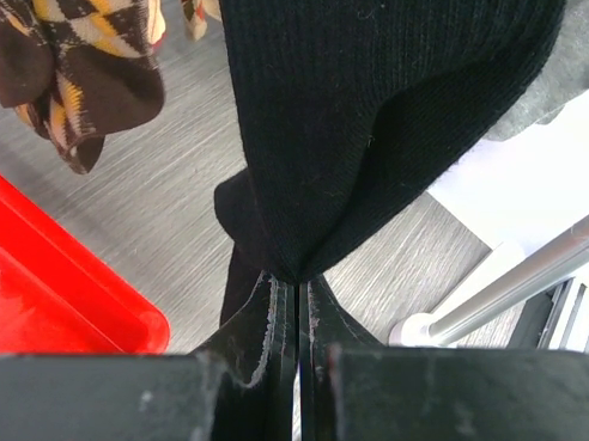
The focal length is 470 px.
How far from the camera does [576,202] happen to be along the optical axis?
50.8 cm

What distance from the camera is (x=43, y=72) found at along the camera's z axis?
0.219 m

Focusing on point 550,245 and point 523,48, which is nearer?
point 523,48

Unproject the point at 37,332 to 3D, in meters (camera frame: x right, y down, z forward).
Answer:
(-0.188, 0.083, 0.347)

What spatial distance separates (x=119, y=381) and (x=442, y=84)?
7.7 centimetres

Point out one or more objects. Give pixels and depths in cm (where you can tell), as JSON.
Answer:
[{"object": "brown argyle sock", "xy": [67, 2]}, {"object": "plain black sock", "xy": [389, 62], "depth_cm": 8.6}]

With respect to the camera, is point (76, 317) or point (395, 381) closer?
point (395, 381)

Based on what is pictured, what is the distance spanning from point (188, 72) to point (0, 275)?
28.6cm

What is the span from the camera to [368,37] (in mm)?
85

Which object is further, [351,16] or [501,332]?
[501,332]

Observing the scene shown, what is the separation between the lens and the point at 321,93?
9.5 cm

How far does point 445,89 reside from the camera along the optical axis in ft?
0.289

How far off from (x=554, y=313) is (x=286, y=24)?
568 mm

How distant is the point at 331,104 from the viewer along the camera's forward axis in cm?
9.5

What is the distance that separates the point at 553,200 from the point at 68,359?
57.5cm

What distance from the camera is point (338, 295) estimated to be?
1.478 ft

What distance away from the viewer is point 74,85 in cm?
22.1

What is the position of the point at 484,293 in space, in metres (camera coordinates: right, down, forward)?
(0.143, 0.055, 0.348)
